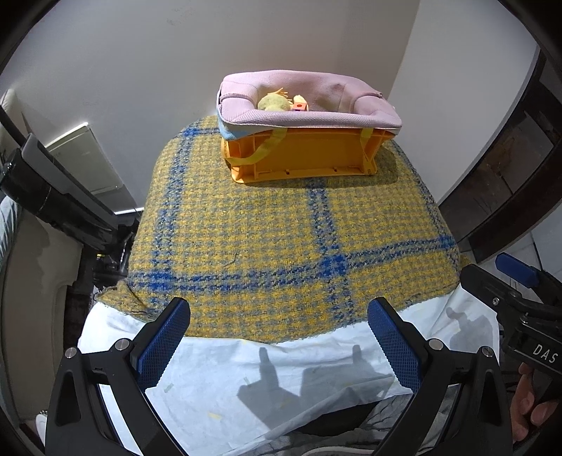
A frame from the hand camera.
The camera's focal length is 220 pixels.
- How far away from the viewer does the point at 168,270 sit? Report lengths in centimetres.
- About 28.5 cm.
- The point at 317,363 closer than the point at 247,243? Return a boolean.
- True
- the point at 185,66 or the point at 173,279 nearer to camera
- The point at 173,279.
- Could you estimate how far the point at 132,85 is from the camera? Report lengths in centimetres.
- About 32.0 cm.
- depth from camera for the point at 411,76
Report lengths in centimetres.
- About 38.2 cm.
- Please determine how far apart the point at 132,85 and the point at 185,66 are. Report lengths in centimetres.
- About 13.3 cm.
